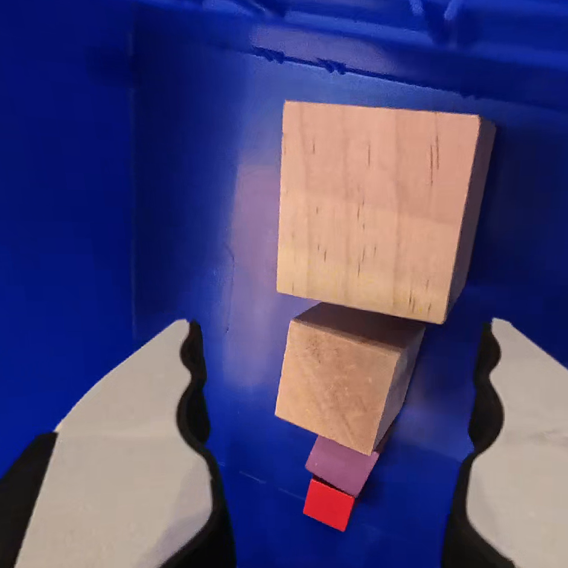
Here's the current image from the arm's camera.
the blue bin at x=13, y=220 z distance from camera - 0.187 m
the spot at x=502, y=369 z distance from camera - 0.097 m
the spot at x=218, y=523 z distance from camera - 0.068 m
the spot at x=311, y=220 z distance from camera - 0.137 m
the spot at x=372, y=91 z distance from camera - 0.171 m
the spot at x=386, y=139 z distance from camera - 0.123 m
